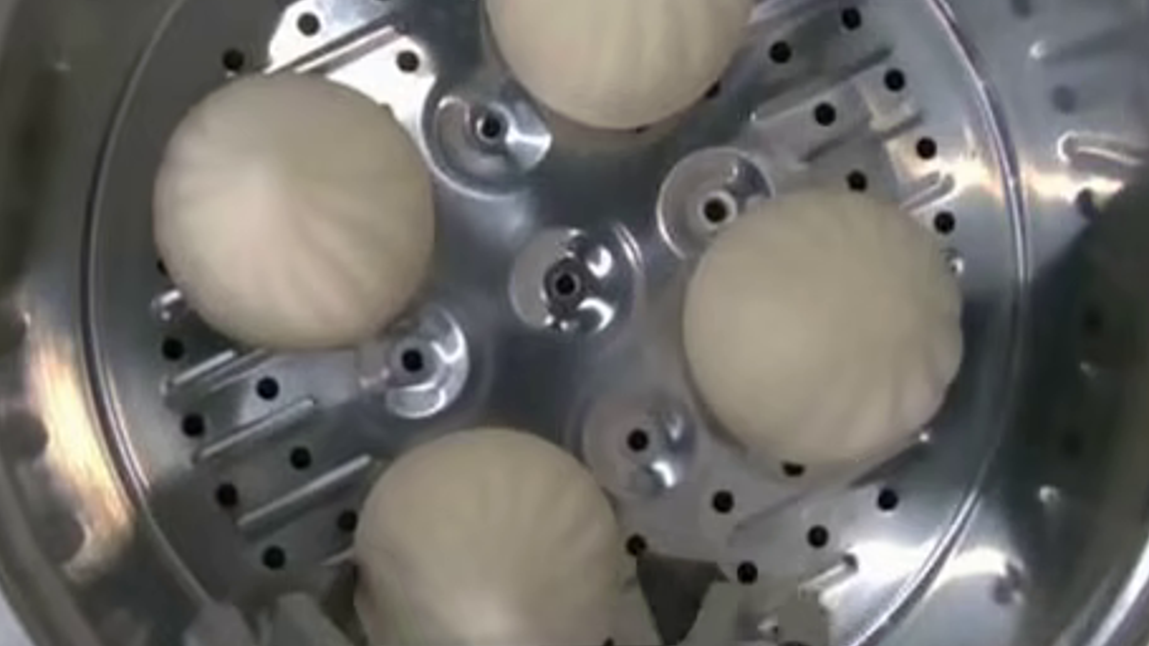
width across the steamed bun: 2.9 in
